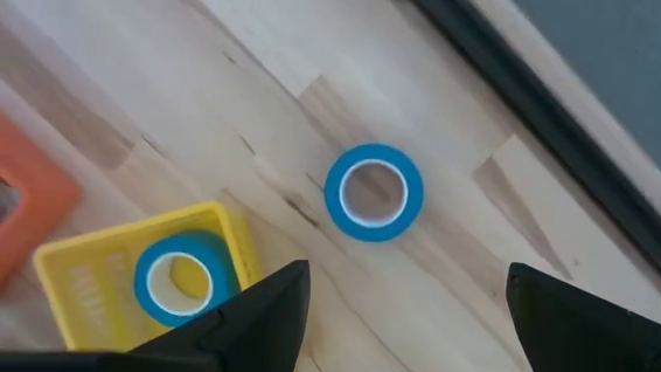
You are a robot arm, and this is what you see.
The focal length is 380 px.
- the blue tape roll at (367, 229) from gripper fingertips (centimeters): 12.7
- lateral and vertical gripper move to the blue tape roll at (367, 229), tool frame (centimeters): 1.5 left and 3.7 down
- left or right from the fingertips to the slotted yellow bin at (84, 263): left
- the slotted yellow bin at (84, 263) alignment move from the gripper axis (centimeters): 18.8 left and 5.4 down
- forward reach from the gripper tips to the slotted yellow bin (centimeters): 10.8
